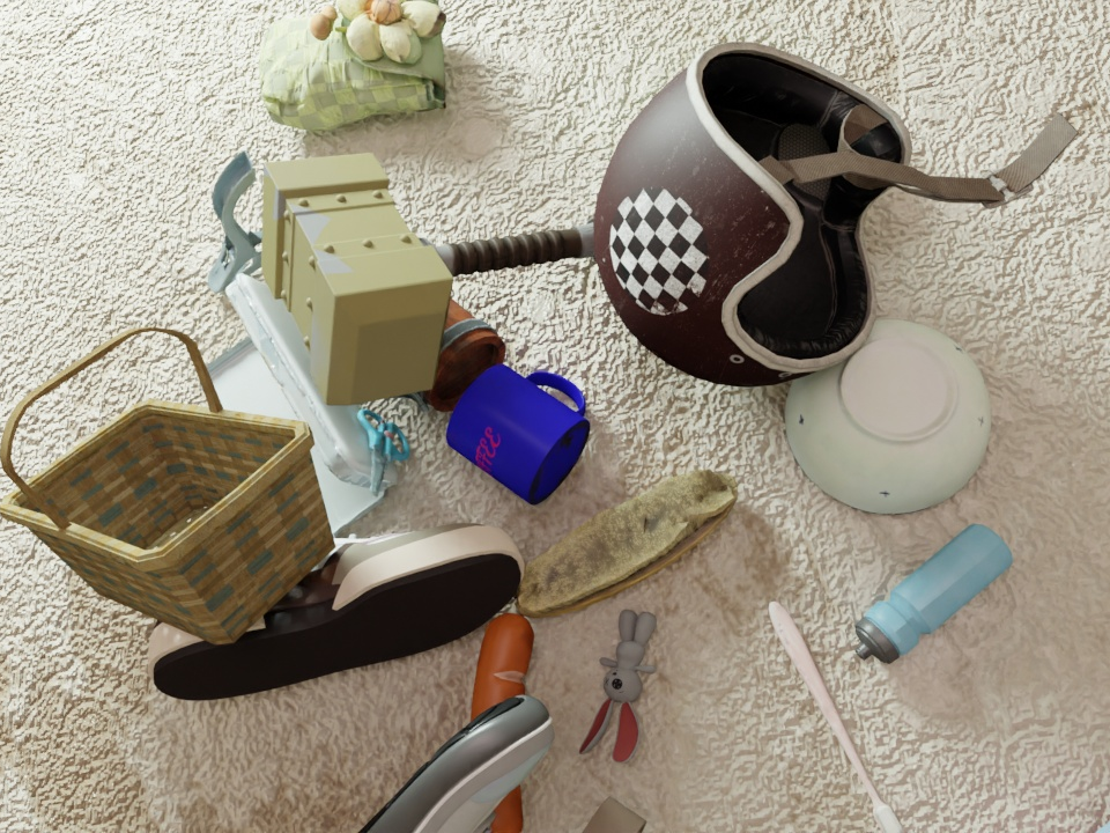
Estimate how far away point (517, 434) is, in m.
0.806
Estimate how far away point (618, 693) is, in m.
0.770
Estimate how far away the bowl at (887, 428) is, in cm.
79.9
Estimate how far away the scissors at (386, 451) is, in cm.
83.0
